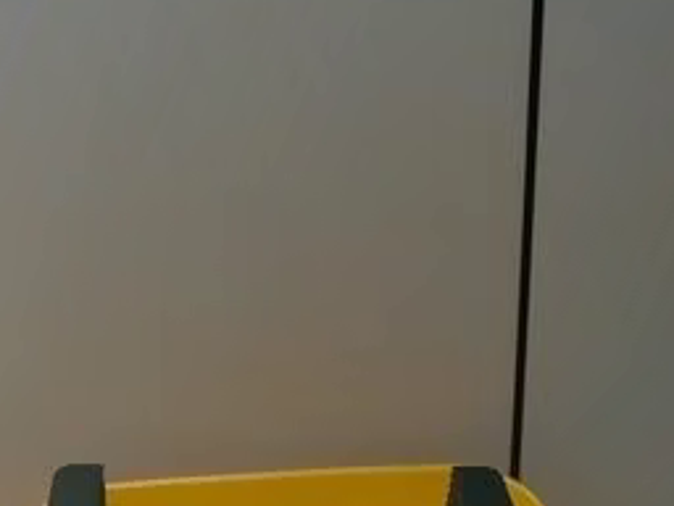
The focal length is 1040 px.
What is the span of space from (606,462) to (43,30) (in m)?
0.28

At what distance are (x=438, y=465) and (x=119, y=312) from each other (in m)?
0.15

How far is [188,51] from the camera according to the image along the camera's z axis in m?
0.35

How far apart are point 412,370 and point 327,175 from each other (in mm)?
88

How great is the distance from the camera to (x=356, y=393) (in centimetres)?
41.5

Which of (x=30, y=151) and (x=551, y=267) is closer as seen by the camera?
(x=30, y=151)

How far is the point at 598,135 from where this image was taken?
14.86 inches

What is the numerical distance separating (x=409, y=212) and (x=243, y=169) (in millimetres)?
63

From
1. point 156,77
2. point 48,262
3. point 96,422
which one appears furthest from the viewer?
point 96,422

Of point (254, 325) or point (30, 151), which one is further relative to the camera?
point (254, 325)

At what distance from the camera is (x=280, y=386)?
411 millimetres

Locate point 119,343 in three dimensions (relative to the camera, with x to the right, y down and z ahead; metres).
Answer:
(-0.085, 0.036, 0.398)

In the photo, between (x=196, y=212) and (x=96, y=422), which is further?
(x=96, y=422)

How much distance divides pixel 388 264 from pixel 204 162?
3.12 inches

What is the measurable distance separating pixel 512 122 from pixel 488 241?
1.78 inches

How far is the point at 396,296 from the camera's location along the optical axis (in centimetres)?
39.8

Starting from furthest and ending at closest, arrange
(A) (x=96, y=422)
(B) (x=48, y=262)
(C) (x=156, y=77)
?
1. (A) (x=96, y=422)
2. (B) (x=48, y=262)
3. (C) (x=156, y=77)

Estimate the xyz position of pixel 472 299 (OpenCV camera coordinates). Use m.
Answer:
(0.050, 0.018, 0.401)

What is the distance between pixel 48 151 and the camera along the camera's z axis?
1.201ft

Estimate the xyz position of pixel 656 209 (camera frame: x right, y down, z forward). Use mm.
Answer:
(114, -15, 390)

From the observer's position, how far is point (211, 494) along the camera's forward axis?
1.346ft

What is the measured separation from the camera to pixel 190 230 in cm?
38.1

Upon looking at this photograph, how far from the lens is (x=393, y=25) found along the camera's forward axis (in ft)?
1.17
